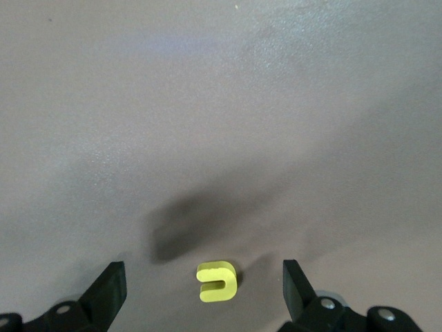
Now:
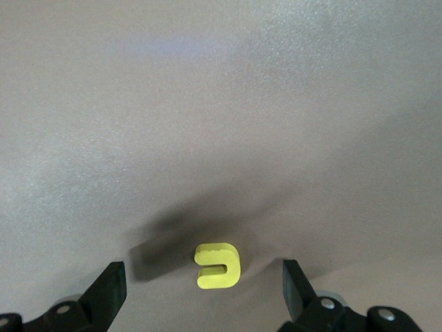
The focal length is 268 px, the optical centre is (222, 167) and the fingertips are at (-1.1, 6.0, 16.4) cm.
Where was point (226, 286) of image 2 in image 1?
[225, 298]
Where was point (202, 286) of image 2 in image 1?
[203, 300]
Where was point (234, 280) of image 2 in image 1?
[232, 294]
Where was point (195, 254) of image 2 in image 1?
[197, 272]
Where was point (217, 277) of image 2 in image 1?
[216, 292]
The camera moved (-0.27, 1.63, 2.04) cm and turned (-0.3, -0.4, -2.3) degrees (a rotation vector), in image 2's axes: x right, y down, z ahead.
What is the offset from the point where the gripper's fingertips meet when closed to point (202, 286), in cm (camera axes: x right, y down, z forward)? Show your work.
In image 1: (203, 300)
Lens distortion: small, but the parallax is too slight for a reliable depth
Estimated depth ~ 14.6 cm
Right of the camera = (x - centre x) * depth / focal length = (202 - 222) * 14.6 / 268 = -1.1 cm
Down from the camera = (y - centre y) * depth / focal length = (286 - 167) * 14.6 / 268 = 6.5 cm
Offset = (right, down, depth) - fingertips = (-1.1, 6.5, 14.6) - (-1.1, 6.0, 16.4) = (0.0, 0.5, -1.8) cm
Between the fingers? yes
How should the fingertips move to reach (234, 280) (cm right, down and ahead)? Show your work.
In image 1: (232, 294)
Lens distortion: small
Corrected for the turn = (232, 294) rotated by (0.3, 0.4, 2.3) degrees = (229, 293)
Parallax in y = 293 - 280 = 13 px
Pixels from centre = 293 - 167 = 126 px
Depth = (focal length * move down - pixels from centre * move ahead) / parallax = (268 * 1.63 - 126 * 2.04) / 13 = (436.84 - 257.04) / 13 = 179.8 / 13 = 13.8 cm
Right of the camera = (x - centre x) * depth / focal length = (234 - 222) * 13.8 / 268 = 0.6 cm
Down from the camera = (y - centre y) * depth / focal length = (280 - 167) * 13.8 / 268 = 5.8 cm
Offset = (right, down, depth) - fingertips = (0.6, 5.8, 13.8) - (-1.1, 6.0, 16.4) = (1.7, -0.2, -2.6) cm
Between the fingers? maybe
